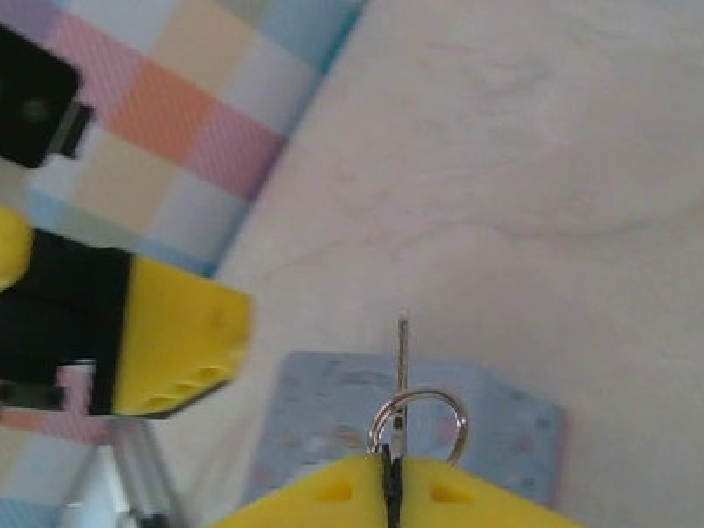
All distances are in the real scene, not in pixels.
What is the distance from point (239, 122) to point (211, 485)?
39.5 cm

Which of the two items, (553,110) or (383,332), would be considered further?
(383,332)

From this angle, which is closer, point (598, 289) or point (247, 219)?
point (598, 289)

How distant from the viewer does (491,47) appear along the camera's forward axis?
53.1 cm

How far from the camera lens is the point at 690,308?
12.85 inches

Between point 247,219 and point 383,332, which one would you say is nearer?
point 383,332

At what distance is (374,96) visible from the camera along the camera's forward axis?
64.5cm

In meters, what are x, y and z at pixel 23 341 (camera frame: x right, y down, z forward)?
(-0.111, 0.026, 0.237)

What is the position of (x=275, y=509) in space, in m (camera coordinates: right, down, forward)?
(-0.008, 0.027, 0.077)

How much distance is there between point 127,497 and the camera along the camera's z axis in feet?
2.358

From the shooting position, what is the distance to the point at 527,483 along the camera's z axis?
13.02 inches

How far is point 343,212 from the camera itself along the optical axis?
0.608 metres

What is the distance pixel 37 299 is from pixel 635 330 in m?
0.276

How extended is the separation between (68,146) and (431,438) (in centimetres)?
20.1

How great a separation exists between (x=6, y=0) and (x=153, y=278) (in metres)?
0.530

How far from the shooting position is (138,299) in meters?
0.249

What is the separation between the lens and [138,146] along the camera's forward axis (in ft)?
2.425
